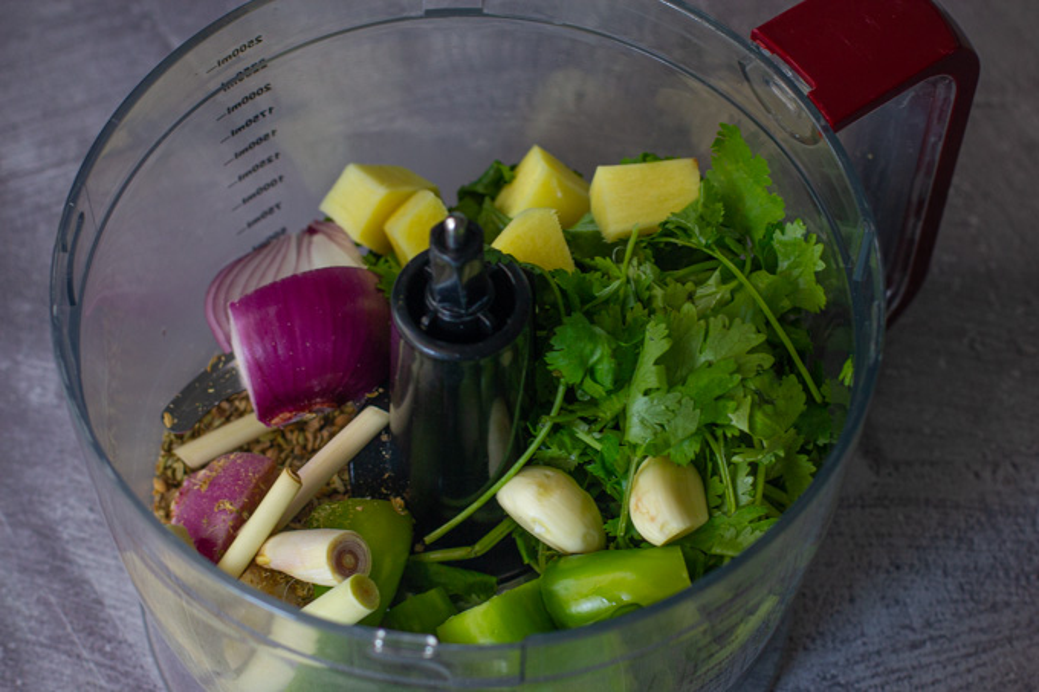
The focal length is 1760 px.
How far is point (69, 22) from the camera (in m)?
0.65
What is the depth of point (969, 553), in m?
0.53
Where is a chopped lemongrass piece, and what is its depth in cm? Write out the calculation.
Position in the image: (335, 457)
Endpoints: (278, 527), (379, 408)
Span in the image = sqrt((379 - 278)^2 + (527 - 408)^2) = 156 px
Physical span: about 4.4 cm
Depth = focal length * physical span / span in the image = 1760 * 4.4 / 156 = 49.6 cm
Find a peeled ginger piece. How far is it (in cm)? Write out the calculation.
Position in the image: (370, 200)
Endpoints: (336, 222), (416, 173)
Span in the image = sqrt((416 - 336)^2 + (222 - 173)^2) = 94 px
Physical span: about 2.8 cm
Depth = focal length * physical span / span in the image = 1760 * 2.8 / 94 = 52.4 cm
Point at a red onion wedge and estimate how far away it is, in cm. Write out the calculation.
Position in the image: (310, 341)
Endpoints: (243, 382), (385, 297)
Span in the image = sqrt((385 - 243)^2 + (382 - 297)^2) = 165 px
Physical span: about 4.7 cm
Depth = focal length * physical span / span in the image = 1760 * 4.7 / 165 = 50.1 cm
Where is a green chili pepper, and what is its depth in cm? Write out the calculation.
Position in the image: (610, 582)
Endpoints: (544, 598), (685, 567)
Span in the image = sqrt((685 - 544)^2 + (598 - 567)^2) = 144 px
Physical span: about 3.6 cm
Depth = focal length * physical span / span in the image = 1760 * 3.6 / 144 = 44.0 cm
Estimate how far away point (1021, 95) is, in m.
0.63
